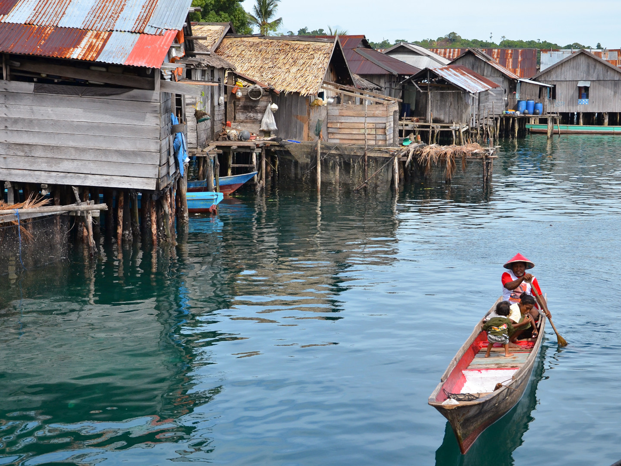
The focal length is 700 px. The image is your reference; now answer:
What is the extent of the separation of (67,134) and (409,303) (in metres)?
8.30

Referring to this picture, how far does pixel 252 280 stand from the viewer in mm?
15419

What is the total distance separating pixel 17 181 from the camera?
15.9 m

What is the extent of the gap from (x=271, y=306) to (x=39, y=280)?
5.15m

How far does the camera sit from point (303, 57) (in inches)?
1071

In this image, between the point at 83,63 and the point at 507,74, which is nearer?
the point at 83,63

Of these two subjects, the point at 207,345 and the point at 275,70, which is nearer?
the point at 207,345

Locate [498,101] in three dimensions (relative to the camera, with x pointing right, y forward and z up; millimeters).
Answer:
(14414, 52982, 10084)

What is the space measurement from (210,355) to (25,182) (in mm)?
7917

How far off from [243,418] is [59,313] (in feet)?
18.7

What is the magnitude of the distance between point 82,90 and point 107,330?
5.95m

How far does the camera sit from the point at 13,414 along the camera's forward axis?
8885 mm

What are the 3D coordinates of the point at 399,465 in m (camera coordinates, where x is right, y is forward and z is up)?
(0.98, 7.68, -2.57)

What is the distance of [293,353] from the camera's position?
10.9 meters

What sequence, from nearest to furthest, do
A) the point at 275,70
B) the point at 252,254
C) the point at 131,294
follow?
1. the point at 131,294
2. the point at 252,254
3. the point at 275,70

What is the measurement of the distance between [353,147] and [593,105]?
120ft

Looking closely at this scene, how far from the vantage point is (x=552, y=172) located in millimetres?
34453

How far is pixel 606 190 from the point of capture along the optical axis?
28389 millimetres

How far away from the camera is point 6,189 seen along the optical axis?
1623 cm

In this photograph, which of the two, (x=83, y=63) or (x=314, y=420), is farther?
(x=83, y=63)

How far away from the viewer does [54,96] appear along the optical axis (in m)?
15.5

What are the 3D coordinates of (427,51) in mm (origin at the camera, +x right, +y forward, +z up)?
(8441, 50209, 13124)

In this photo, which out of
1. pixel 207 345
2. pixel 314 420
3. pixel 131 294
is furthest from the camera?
pixel 131 294
